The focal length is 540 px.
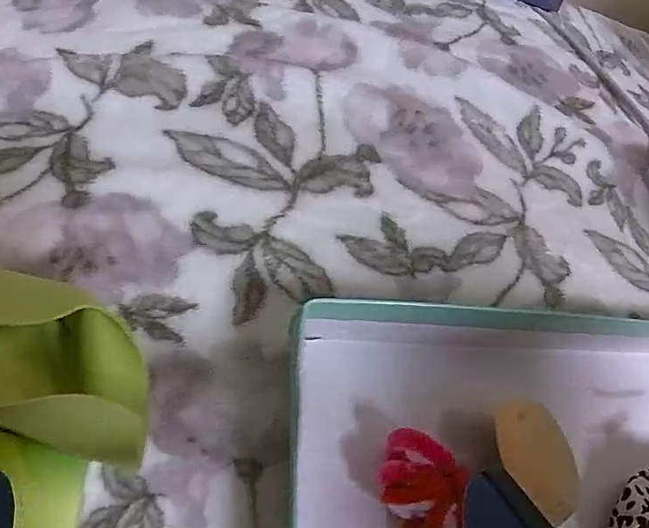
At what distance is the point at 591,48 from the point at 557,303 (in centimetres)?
24.8

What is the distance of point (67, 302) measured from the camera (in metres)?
0.14

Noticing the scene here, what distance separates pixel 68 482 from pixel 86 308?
0.05 m

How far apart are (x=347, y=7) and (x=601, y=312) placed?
0.22m

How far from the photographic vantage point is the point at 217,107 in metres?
0.24

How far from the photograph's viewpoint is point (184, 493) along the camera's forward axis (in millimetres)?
165

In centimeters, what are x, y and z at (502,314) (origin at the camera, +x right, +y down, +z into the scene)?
(6.6, 1.7, 19.2)

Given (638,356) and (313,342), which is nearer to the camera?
(313,342)

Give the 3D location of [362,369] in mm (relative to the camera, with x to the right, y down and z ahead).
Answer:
(14, 38, 196)

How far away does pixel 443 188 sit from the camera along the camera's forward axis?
251 millimetres

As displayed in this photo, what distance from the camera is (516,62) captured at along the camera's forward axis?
32.1 centimetres

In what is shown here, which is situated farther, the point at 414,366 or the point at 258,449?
the point at 414,366

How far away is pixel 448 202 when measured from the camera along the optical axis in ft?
0.81

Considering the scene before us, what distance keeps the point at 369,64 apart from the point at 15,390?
23.7cm

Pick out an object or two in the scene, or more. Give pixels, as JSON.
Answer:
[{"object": "red fuzzy tie", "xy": [417, 488]}]

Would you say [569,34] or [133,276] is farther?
[569,34]

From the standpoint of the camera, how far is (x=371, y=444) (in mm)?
184

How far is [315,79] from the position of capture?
259mm
